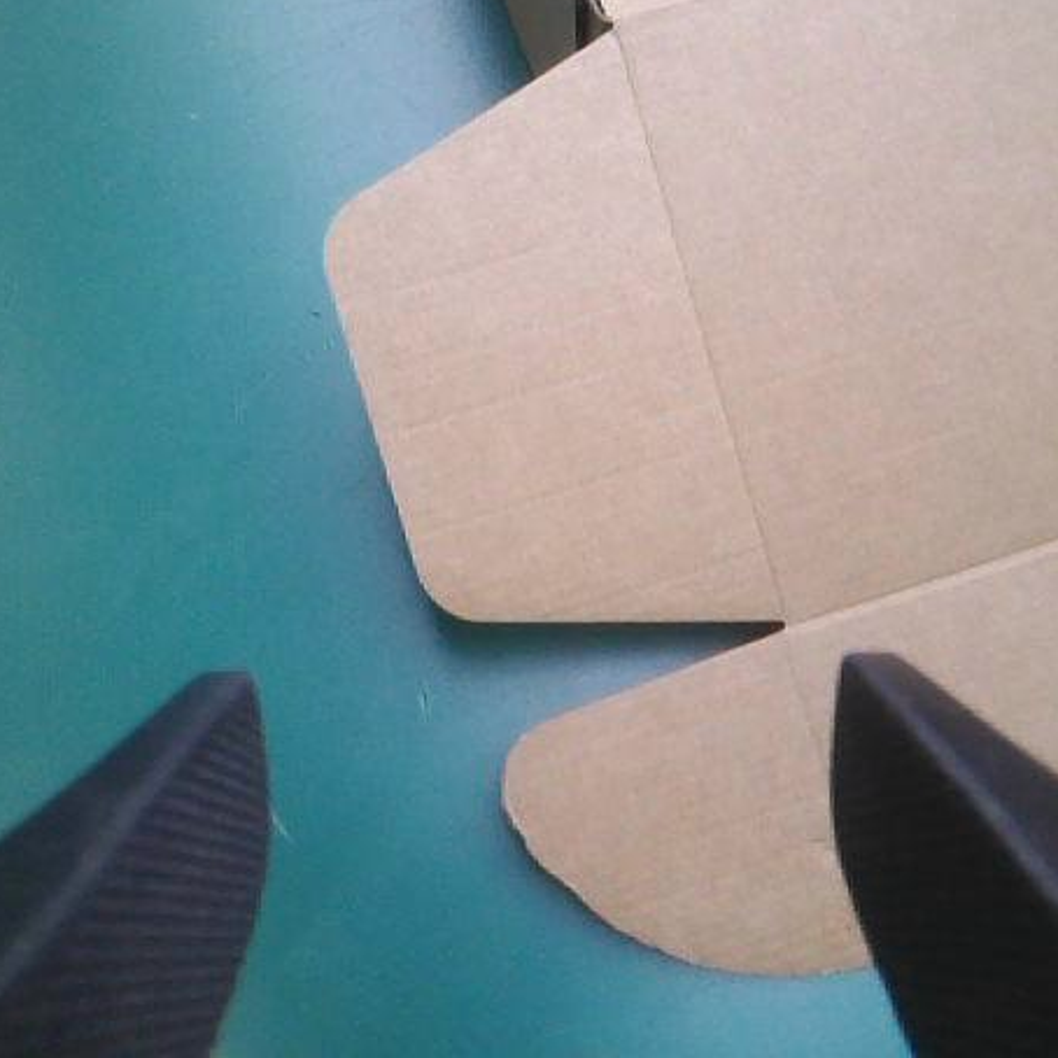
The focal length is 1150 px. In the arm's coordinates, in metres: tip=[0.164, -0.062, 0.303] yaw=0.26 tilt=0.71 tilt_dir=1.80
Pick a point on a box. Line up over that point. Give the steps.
Box: at (965, 357)
Spot straight below the gripper: (525, 820)
Error right in the picture: about 0.137 m
Error up in the picture: about 0.129 m
Picture right, in the arm's axes = (cos(yaw), sin(yaw)) = (cos(0.26), sin(0.26)) = (0.966, 0.257)
Picture up, in the arm's axes = (-sin(yaw), cos(yaw)) = (-0.257, 0.966)
Move = error right * picture right + error up * picture up = 0.137 * (0.966, 0.257) + 0.129 * (-0.257, 0.966) = (0.099, 0.160) m
New position = tip + move = (0.164, -0.062) + (0.099, 0.160) = (0.263, 0.098) m
Length of the move = sqrt(0.099^2 + 0.160^2) = 0.188 m
Lined up before the move (within 0.02 m)? 0.188 >= 0.02, so no
